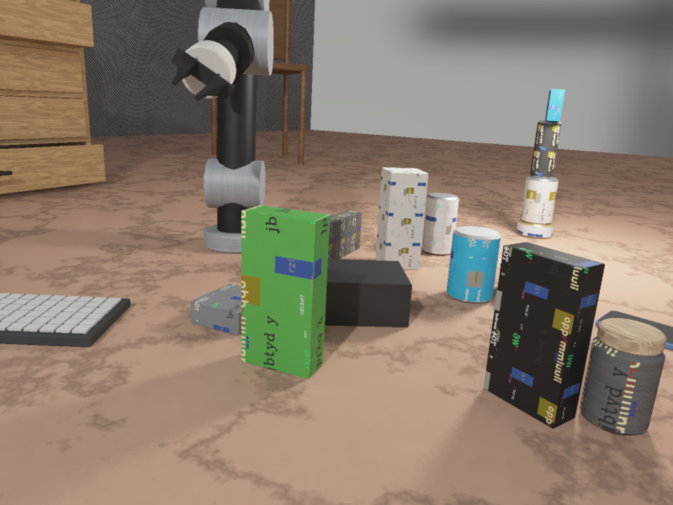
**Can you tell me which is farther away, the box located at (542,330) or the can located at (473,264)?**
can

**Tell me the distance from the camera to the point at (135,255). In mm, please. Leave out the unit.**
989

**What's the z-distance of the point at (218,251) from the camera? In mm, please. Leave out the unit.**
1033

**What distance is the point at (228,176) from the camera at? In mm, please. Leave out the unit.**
1007

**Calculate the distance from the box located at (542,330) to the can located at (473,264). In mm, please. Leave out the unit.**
309

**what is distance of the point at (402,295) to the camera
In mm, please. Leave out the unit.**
713

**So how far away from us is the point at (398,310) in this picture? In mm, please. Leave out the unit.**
719

